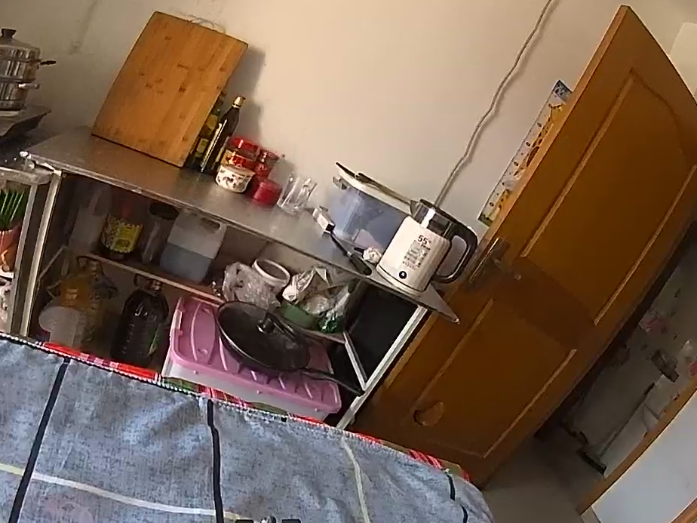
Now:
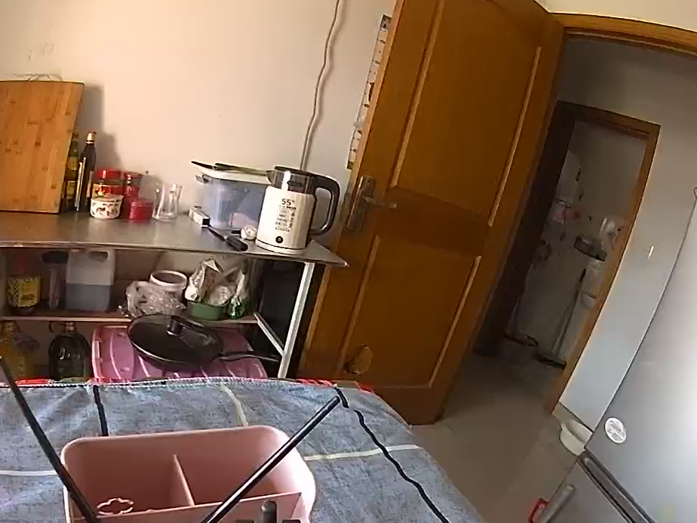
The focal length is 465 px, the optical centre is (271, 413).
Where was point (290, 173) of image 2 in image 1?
[434, 211]
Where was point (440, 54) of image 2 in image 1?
[608, 142]
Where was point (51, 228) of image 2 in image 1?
[170, 181]
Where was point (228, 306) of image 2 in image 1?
[322, 318]
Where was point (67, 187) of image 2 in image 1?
[198, 144]
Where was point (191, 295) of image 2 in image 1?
[290, 295]
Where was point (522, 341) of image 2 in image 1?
[573, 434]
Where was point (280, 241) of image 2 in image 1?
[404, 276]
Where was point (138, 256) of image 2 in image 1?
[248, 239]
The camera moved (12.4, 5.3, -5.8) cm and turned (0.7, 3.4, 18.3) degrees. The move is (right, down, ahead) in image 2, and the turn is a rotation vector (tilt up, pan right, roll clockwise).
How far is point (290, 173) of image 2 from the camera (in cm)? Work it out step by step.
Match in image 1: (434, 211)
Lens distortion: too large to triangulate
Estimated depth ≈ 114.8 cm
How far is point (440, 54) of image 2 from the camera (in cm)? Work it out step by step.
Match in image 1: (608, 142)
Lens distortion: too large to triangulate
Estimated depth ≈ 107.9 cm
